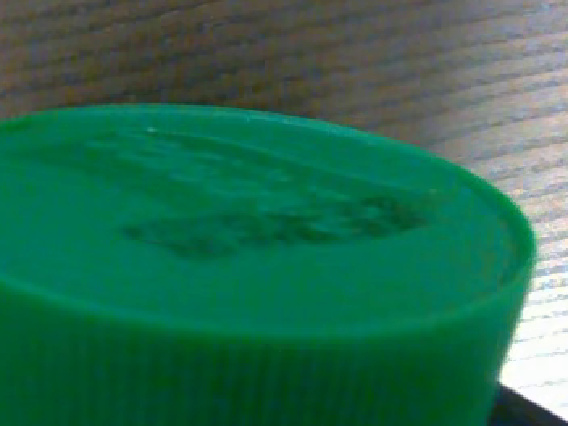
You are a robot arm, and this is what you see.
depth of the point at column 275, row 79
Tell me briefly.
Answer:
Looking through the camera, the point at column 275, row 79 is about 9.0 cm away.
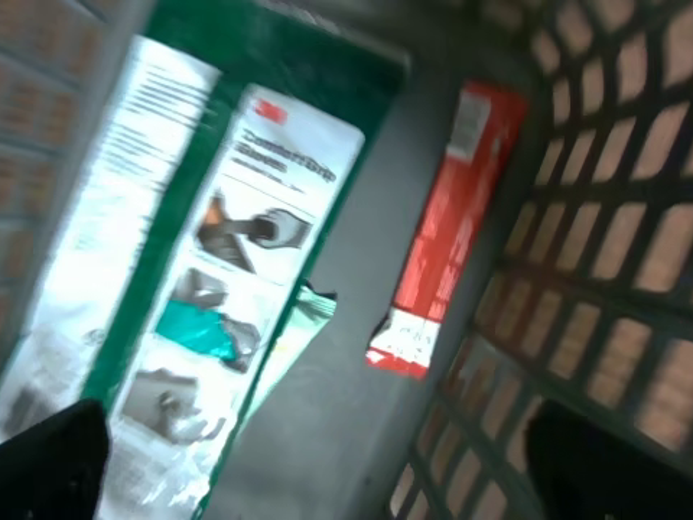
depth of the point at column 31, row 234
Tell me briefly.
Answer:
Looking through the camera, the point at column 31, row 234 is about 23.1 cm away.
